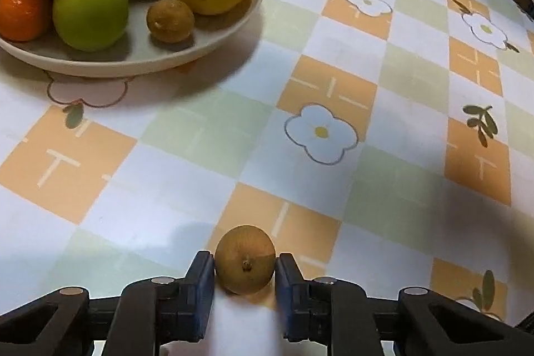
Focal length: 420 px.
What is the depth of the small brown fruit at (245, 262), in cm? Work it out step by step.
Physical span ≈ 2.8 cm
Opposite edges: (245, 225), (245, 296)
Span in pixels = 296 - 225 = 71 px
Distance = focal length · physical span / span in pixels = 420 · 2.8 / 71 = 16.6 cm
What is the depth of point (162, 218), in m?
0.187
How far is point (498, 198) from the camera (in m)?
0.230
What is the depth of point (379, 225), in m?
0.205
